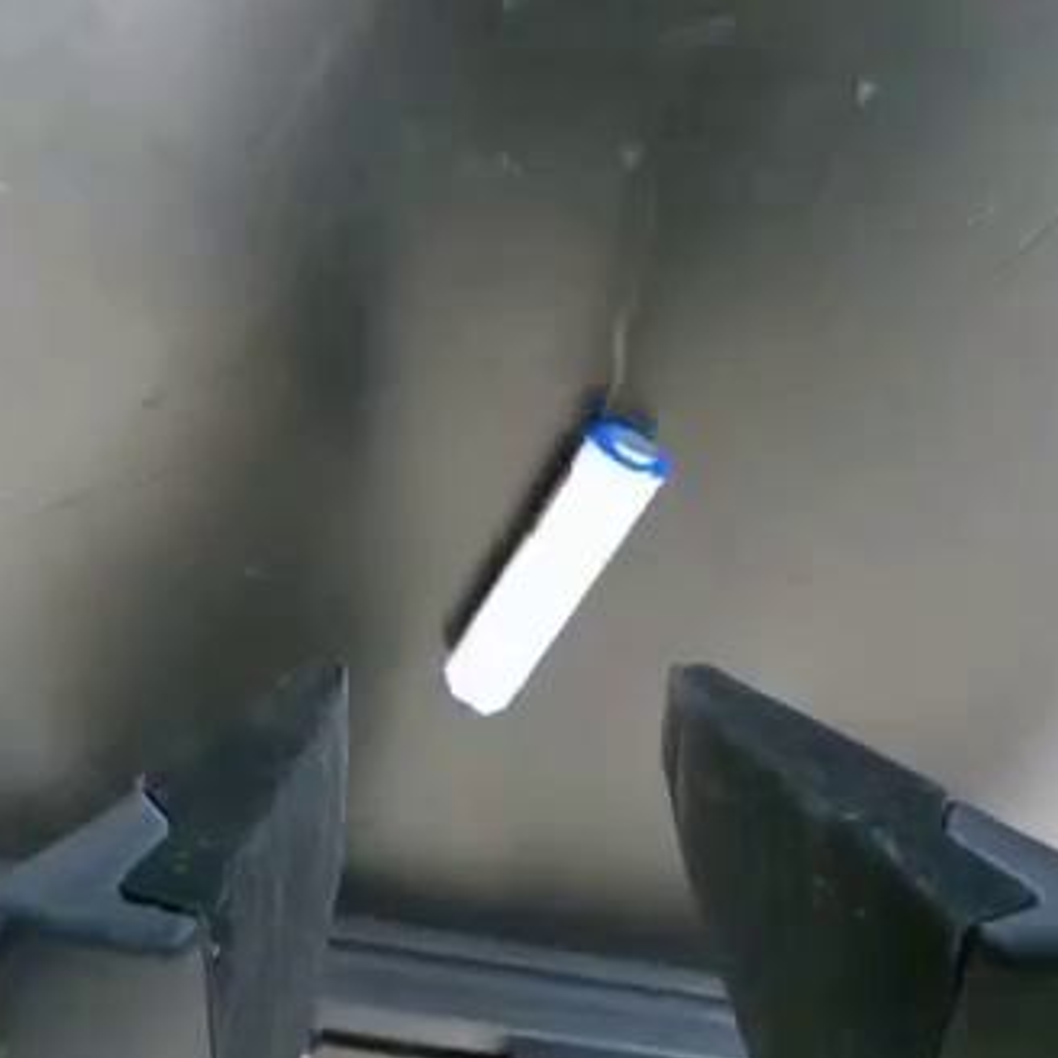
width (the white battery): 12 mm.
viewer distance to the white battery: 136 mm.
